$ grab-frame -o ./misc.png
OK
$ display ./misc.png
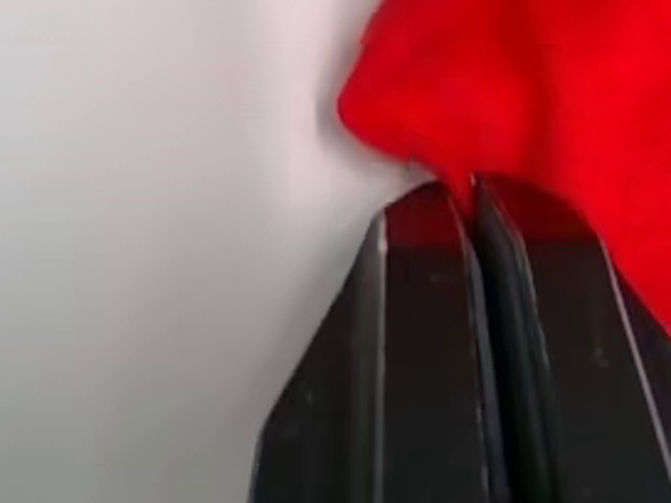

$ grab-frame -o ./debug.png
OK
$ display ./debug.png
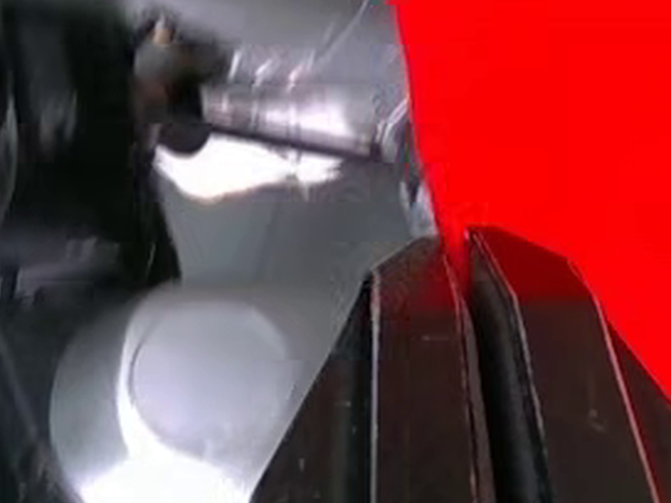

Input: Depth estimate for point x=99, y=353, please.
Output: 31.9 centimetres.
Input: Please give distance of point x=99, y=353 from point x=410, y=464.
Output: Roughly 26.7 centimetres.
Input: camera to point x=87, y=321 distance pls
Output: The camera is 33.6 centimetres from point x=87, y=321.
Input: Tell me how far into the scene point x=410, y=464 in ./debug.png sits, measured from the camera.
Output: The camera is 6.4 centimetres from point x=410, y=464 in ./debug.png.
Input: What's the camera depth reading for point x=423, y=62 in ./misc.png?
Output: Roughly 9.8 centimetres from the viewpoint.
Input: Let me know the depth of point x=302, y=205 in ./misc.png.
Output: Around 10.0 centimetres.
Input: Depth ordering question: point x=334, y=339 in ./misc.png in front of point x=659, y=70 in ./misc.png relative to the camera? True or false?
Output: True
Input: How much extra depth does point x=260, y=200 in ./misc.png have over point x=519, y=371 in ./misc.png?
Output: Close to 3.3 centimetres.
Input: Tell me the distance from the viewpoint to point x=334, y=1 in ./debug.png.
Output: 47.8 centimetres, roughly.
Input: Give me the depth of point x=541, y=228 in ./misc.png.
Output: Somewhere near 7.7 centimetres.
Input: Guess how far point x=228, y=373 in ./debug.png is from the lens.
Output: 32.4 centimetres or so.
